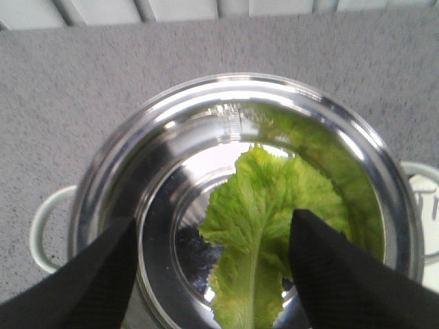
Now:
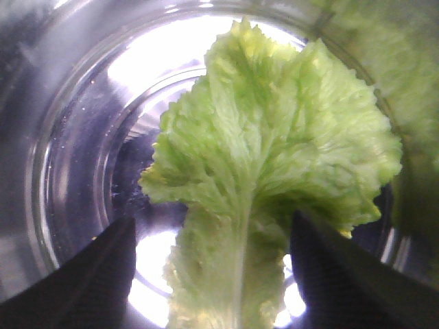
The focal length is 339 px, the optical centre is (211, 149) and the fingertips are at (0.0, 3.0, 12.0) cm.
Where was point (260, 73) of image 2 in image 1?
[266, 171]
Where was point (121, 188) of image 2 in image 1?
[185, 236]
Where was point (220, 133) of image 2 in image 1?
[243, 203]
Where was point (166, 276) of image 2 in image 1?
[211, 284]
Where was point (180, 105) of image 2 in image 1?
[221, 189]
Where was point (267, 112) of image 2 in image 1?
[269, 192]
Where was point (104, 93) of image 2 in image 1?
[178, 183]
